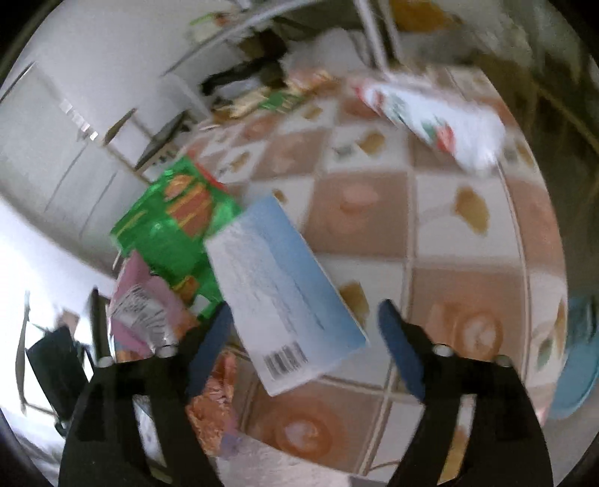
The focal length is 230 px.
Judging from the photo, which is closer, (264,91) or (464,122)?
(464,122)

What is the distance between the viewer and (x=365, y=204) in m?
0.21

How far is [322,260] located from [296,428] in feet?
0.48

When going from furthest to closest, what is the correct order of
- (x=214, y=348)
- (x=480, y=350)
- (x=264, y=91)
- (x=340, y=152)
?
(x=264, y=91)
(x=340, y=152)
(x=480, y=350)
(x=214, y=348)

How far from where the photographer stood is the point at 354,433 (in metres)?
0.12

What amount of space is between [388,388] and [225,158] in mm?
406

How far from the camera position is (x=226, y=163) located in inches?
14.18

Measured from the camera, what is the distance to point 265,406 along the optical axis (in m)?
0.15

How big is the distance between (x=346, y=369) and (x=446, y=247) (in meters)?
0.12

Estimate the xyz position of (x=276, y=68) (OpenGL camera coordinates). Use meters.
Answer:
(-0.173, 1.053, -1.053)

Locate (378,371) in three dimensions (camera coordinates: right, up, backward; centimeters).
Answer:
(5.2, -8.9, -14.0)

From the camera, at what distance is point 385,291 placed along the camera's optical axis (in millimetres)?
167

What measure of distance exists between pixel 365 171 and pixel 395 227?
7.8 centimetres

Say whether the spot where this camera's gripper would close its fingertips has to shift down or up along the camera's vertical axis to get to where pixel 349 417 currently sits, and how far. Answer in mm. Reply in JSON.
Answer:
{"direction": "down", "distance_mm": 87}

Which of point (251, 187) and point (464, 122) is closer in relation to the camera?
point (464, 122)

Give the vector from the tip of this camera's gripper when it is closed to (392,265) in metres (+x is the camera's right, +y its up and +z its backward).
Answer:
(0.068, 0.021, -0.045)

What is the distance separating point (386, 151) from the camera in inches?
9.22

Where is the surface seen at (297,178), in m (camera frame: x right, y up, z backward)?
(-0.010, 0.081, -0.266)

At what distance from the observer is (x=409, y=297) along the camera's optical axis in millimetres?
157

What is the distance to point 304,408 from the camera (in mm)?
144

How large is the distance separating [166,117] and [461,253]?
78.09 inches

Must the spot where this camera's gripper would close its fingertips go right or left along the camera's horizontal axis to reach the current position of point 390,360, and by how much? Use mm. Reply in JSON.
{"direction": "right", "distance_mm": 59}

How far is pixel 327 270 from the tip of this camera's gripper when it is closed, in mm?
70

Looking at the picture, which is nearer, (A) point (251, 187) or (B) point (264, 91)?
(A) point (251, 187)

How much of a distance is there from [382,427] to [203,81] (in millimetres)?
1636

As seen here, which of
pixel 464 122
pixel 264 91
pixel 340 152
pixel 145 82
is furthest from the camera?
pixel 145 82

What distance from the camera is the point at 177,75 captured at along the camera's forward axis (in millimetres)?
897
